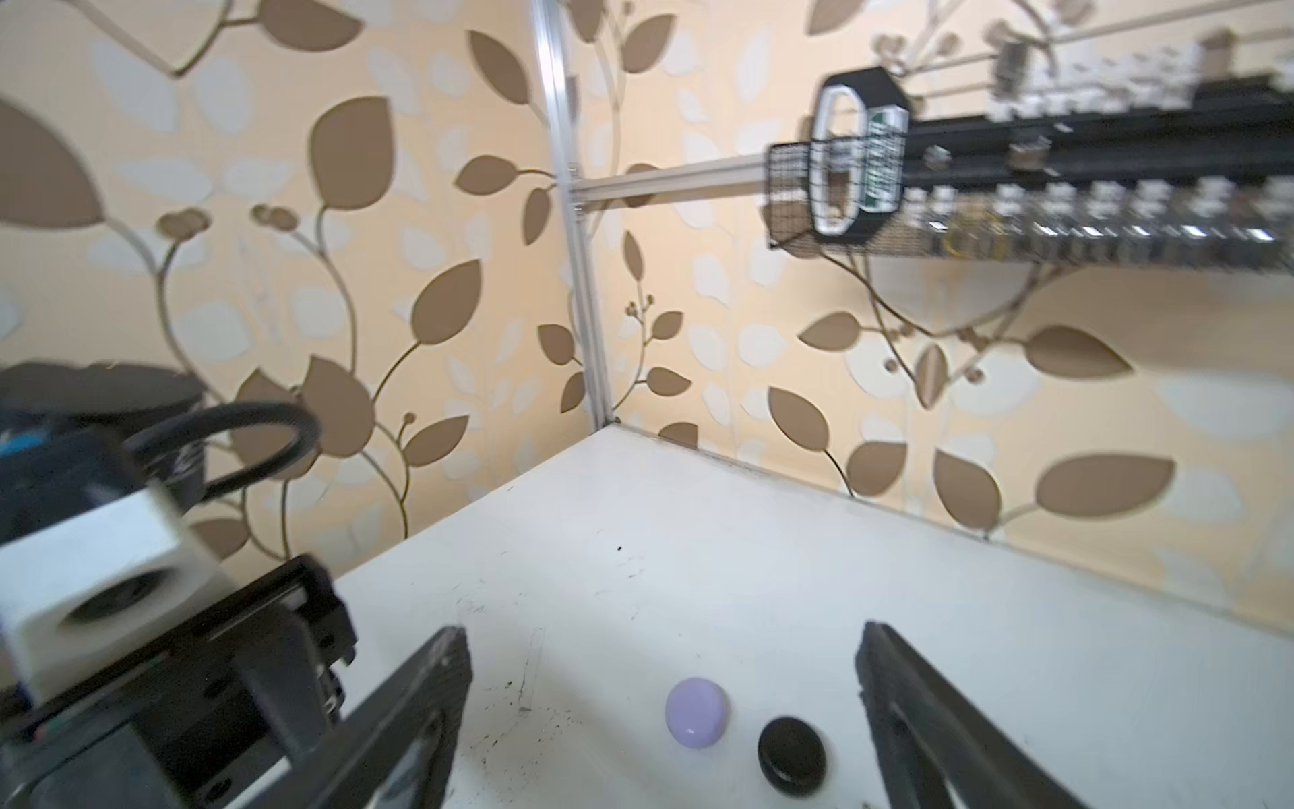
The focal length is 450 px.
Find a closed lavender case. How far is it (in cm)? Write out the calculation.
Position in the image: (696, 712)
Opposite edges: (665, 705), (727, 721)
Size in pixels = √((727 - 665)² + (721 - 705)²) = 64 px
Physical size ≈ 5.1 cm
Distance = focal length · physical size / size in pixels = 450 · 5.1 / 64 = 35.9 cm
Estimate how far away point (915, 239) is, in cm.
38.3
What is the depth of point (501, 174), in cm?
73.7
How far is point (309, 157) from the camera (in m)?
0.55
